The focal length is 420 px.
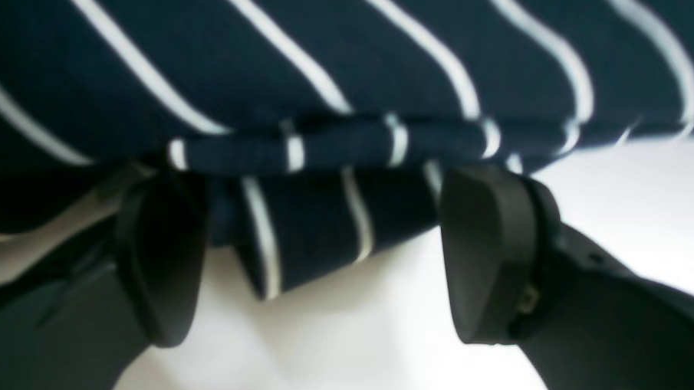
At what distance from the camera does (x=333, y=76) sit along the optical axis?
0.345 ft

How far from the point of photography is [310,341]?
120 mm

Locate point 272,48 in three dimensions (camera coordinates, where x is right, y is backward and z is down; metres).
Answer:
(-0.018, -0.101, -0.035)

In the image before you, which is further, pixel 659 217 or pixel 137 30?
pixel 659 217

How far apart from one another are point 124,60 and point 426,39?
0.074m

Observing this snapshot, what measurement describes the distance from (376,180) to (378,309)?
0.141 ft

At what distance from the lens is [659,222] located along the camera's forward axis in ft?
0.472

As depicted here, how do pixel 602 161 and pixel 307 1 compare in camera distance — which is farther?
pixel 602 161

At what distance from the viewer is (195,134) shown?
0.322 feet

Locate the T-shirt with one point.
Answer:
(304, 221)

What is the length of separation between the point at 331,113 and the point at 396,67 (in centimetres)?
2.1

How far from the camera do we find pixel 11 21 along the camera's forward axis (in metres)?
0.089

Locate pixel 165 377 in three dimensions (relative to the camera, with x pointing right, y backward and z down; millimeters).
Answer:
(-51, -113, 52)

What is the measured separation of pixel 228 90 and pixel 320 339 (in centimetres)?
7.4

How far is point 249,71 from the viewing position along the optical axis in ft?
0.325

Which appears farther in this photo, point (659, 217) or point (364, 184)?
point (659, 217)

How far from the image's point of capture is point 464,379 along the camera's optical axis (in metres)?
0.125

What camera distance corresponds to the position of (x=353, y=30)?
0.108 meters
